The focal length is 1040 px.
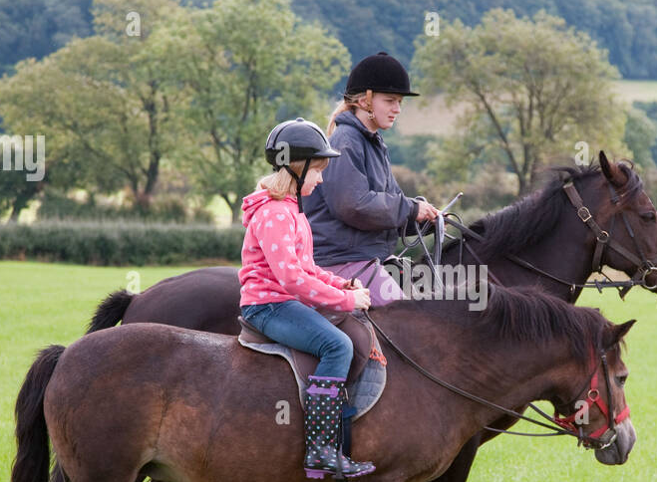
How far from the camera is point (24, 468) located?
19.2ft

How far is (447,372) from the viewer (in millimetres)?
6022

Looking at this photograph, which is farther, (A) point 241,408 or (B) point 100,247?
(B) point 100,247

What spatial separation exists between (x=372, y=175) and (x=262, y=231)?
112 centimetres

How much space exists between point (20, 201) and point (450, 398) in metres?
71.2

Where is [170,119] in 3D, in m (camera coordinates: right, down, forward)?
(-11.77, -9.13, 81.19)

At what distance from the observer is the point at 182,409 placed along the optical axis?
5.60 m

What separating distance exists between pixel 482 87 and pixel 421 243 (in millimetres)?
74442

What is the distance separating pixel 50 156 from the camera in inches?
3115

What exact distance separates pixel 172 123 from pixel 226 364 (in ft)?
252

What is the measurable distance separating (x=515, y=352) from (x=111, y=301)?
8.92 feet

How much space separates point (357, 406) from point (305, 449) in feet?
1.20

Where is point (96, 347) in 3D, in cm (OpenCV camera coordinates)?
(-124, 58, 572)

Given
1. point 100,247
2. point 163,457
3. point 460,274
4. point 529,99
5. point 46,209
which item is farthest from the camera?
point 529,99

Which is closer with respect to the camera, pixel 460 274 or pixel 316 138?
pixel 316 138

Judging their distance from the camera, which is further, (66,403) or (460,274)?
(460,274)

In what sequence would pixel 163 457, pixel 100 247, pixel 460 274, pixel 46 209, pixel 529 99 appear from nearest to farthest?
pixel 163 457 → pixel 460 274 → pixel 100 247 → pixel 46 209 → pixel 529 99

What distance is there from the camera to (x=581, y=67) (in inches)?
3057

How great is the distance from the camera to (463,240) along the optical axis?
722cm

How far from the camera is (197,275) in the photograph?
283 inches

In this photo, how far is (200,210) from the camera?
233ft

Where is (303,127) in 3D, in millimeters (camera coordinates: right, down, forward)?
(-130, -613, 5785)

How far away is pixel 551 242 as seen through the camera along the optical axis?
24.0 ft
